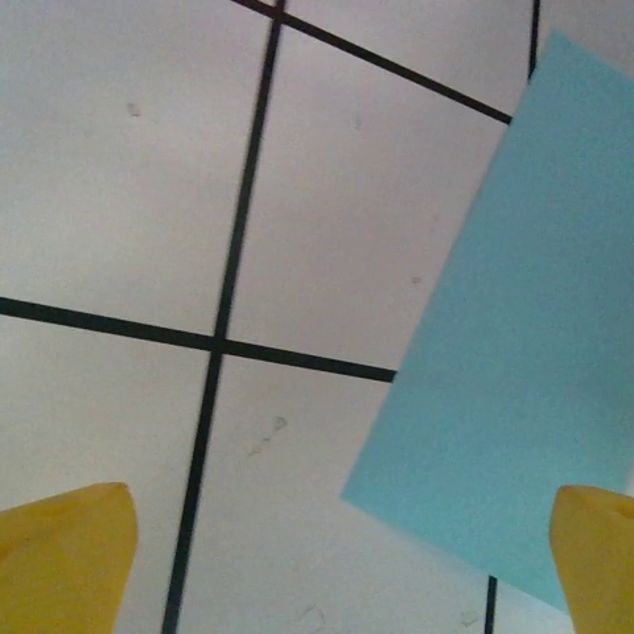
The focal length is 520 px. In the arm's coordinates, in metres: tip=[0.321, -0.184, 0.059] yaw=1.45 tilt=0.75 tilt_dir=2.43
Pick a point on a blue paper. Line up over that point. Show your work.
Blue paper: pixel (519, 395)
Going straight down, the gripper lands at: (254, 473)
Gap right in the image ≈ 0.093 m
Gap up in the image ≈ 0.019 m
Image right, in the arm's axes = (cos(yaw), sin(yaw)) = (cos(1.45), sin(1.45)) = (0.121, 0.993)
Image up, in the arm's axes = (-sin(yaw), cos(yaw)) = (-0.993, 0.121)
Move = gap right × image right + gap up × image up = 0.093 × (0.121, 0.993) + 0.019 × (-0.993, 0.121) = (-0.008, 0.095) m
Goal = tip + move = (0.321, -0.184) + (-0.008, 0.095) = (0.313, -0.089) m
Distance to move = √((-0.008)² + 0.095²) = 0.095 m
Lined up already (within 0.02 m)? 0.095 ≥ 0.02, so no
